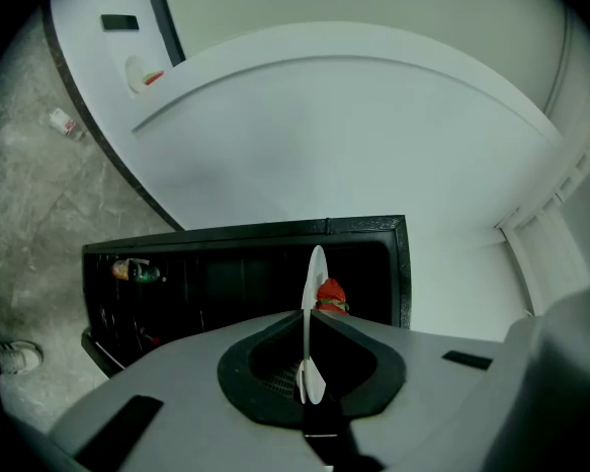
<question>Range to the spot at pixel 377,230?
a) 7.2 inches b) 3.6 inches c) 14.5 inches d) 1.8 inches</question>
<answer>a)</answer>
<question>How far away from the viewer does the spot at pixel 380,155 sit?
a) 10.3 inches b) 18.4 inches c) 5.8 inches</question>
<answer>b)</answer>
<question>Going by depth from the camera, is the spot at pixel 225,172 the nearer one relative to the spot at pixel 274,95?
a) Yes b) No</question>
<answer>b)</answer>
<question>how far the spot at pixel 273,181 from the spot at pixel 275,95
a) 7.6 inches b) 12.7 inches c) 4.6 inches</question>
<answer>b)</answer>
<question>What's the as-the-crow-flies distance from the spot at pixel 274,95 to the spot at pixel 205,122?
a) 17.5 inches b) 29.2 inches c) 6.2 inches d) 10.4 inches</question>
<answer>d)</answer>
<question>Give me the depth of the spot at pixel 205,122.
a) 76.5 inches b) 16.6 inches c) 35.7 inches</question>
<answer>b)</answer>
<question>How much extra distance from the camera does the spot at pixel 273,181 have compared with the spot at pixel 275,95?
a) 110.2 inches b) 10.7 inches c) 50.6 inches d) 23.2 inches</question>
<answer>b)</answer>
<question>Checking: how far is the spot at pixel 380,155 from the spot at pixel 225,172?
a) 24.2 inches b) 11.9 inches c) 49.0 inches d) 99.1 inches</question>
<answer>a)</answer>
